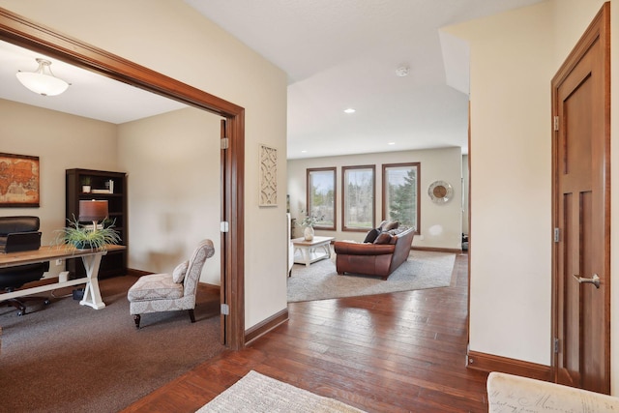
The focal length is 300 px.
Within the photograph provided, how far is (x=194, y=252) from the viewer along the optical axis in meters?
3.16

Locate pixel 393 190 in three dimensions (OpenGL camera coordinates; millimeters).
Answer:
(2404, 472, -8672)

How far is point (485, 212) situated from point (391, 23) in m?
1.64

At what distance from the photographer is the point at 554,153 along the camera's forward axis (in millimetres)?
2033

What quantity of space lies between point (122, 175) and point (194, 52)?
3903 mm

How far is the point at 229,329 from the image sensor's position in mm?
2664

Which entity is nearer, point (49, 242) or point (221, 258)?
point (221, 258)

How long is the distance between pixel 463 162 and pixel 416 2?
8070mm

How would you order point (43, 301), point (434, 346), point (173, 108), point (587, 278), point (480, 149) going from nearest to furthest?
point (587, 278)
point (480, 149)
point (434, 346)
point (43, 301)
point (173, 108)

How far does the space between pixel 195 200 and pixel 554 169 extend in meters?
4.16

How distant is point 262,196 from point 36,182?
155 inches

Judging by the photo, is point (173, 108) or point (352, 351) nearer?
point (352, 351)

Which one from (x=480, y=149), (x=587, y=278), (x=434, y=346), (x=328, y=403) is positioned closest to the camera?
(x=587, y=278)

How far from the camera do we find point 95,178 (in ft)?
17.0

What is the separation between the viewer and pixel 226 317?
2.69m

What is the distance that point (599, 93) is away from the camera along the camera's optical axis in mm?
1366

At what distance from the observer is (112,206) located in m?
5.32

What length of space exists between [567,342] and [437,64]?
8.54 ft

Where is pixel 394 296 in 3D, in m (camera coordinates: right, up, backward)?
(1.18, -1.25, -4.20)

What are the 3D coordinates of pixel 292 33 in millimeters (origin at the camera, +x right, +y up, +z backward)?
(-141, 1439, -2508)

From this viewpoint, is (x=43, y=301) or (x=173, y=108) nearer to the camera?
(x=43, y=301)

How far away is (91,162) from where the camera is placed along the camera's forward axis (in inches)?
201

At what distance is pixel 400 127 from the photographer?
5.74 metres
